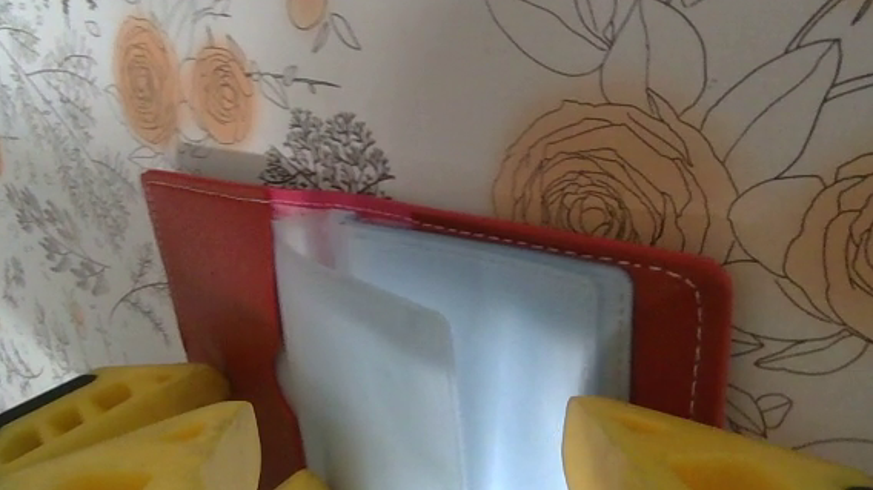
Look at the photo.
Right now, the frosted sleeves at (x=492, y=383) is 0.023 m from the gripper tips.
